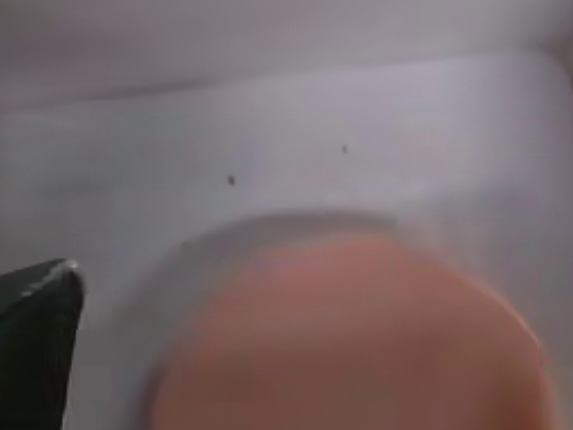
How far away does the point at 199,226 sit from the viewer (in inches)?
5.10

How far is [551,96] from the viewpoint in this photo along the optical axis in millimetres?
142

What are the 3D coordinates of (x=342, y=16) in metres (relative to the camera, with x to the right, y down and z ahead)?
(0.008, -0.028, 0.126)

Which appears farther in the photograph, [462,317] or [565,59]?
[565,59]

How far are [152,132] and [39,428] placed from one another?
6.0 centimetres

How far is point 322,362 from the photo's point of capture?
0.105 m

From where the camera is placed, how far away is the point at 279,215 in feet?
0.429

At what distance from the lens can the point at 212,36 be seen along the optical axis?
4.95 inches

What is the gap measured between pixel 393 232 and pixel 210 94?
36 millimetres

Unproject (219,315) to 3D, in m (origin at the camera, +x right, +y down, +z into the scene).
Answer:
(-0.008, 0.012, 0.109)

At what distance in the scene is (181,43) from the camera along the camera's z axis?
0.412 feet

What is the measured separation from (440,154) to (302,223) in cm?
2.5

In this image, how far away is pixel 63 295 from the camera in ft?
0.311

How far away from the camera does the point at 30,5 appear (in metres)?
0.112

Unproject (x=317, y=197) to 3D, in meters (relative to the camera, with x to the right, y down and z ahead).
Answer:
(0.004, -0.003, 0.132)

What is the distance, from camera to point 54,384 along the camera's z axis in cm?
9.0

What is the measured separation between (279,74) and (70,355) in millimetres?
61

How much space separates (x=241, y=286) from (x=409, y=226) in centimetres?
3.3
